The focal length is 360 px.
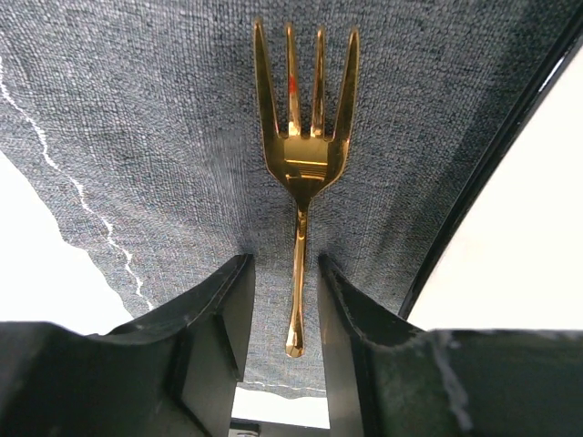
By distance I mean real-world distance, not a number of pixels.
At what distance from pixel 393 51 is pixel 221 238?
0.303 feet

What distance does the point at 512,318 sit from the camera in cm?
14.0

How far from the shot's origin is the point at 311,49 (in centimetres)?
8.0

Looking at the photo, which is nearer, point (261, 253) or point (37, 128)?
point (37, 128)

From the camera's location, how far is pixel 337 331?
2.84 inches

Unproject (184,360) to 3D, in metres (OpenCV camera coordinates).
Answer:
(-0.019, 0.024, 0.061)

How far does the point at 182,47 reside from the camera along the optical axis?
0.083 meters

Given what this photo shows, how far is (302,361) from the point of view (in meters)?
0.247

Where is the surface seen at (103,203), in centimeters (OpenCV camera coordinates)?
(-7.1, -0.7, 13.2)

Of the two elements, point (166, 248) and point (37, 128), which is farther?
point (166, 248)

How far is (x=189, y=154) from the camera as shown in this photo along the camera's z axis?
109mm

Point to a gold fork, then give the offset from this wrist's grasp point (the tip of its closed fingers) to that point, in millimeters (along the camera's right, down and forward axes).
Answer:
(303, 173), offset (7, -31, -43)

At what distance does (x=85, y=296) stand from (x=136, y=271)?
5.7cm

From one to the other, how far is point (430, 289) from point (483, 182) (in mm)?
49

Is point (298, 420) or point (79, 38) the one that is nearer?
point (79, 38)

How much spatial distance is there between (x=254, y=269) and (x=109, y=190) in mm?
62

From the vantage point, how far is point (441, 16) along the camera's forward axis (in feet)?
0.237

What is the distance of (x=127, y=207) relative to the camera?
132 millimetres
